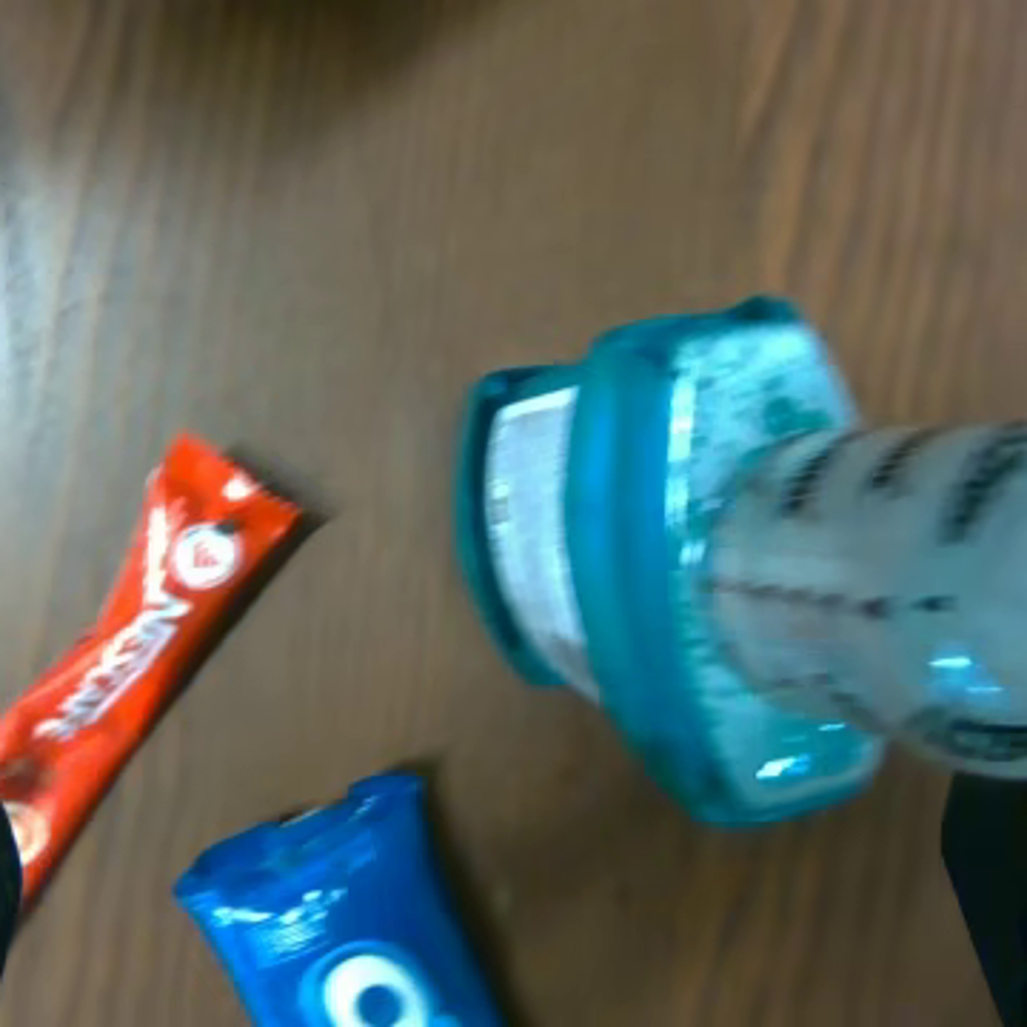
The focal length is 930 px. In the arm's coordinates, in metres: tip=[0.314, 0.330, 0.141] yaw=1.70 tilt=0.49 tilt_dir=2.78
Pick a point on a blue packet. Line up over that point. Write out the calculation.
Blue packet: at (312, 897)
Going straight down, the gripper lands at: (317, 644)
Offset right in the picture ≈ -0.003 m
Offset up in the picture ≈ -0.055 m
Picture right, in the arm's axes = (cos(yaw), sin(yaw)) = (cos(1.70), sin(1.70)) = (-0.129, 0.992)
Picture up, in the arm's axes = (-sin(yaw), cos(yaw)) = (-0.992, -0.129)
Move = offset right × picture right + offset up × picture up = -0.003 × (-0.129, 0.992) + (-0.055) × (-0.992, -0.129) = (0.055, 0.004) m
Target = tip + move = (0.314, 0.330) + (0.055, 0.004) = (0.369, 0.334) m
Distance to move = √(0.055² + 0.004²) = 0.055 m
Lined up before the move (within 0.02 m)? 0.055 ≥ 0.02, so no
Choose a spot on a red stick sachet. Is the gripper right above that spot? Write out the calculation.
Red stick sachet: at (52, 754)
Going straight down, the gripper lands at: (317, 644)
Offset right in the picture ≈ -0.062 m
Offset up in the picture ≈ -0.022 m
Picture right, in the arm's axes = (cos(yaw), sin(yaw)) = (cos(1.70), sin(1.70)) = (-0.129, 0.992)
Picture up, in the arm's axes = (-sin(yaw), cos(yaw)) = (-0.992, -0.129)
Move = offset right × picture right + offset up × picture up = -0.062 × (-0.129, 0.992) + (-0.022) × (-0.992, -0.129) = (0.030, -0.059) m
Target = tip + move = (0.314, 0.330) + (0.030, -0.059) = (0.344, 0.271) m
Distance to move = √(0.030² + (-0.059)²) = 0.066 m
Lined up (within 0.02 m)? 0.066 ≥ 0.02, so no
